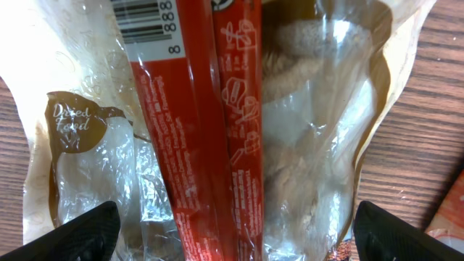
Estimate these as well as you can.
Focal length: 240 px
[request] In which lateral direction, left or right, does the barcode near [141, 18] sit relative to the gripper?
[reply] left
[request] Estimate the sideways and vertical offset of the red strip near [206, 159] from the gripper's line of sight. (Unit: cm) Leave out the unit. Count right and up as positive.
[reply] (-0.5, +4.0)
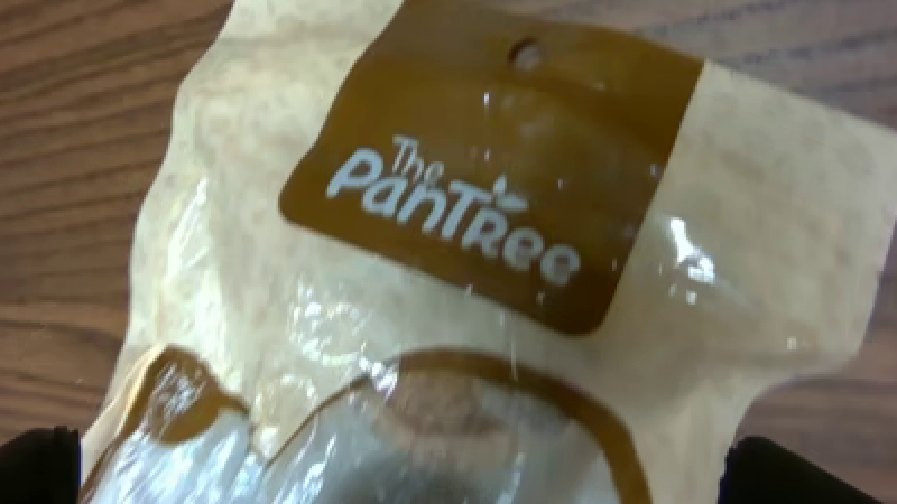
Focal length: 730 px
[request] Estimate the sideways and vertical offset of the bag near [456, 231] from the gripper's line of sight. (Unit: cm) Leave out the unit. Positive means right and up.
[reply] (+1.0, +0.9)
